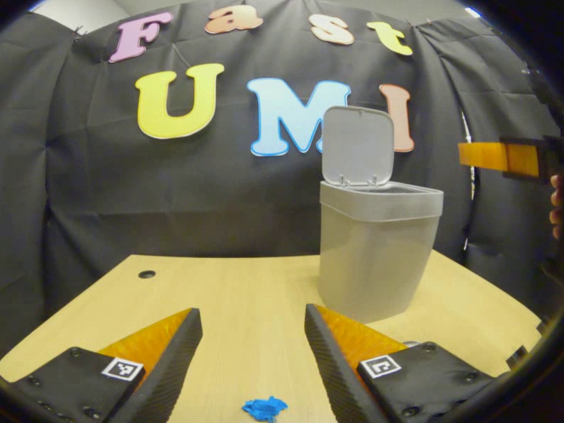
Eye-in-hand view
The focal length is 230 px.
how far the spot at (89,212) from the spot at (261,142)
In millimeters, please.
796 mm

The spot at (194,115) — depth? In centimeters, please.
70.5 cm

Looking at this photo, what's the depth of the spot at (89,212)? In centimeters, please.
71.0 cm

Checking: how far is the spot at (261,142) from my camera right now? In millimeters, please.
756 mm

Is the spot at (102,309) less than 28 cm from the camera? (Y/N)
N

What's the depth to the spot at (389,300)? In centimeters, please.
40.3 cm

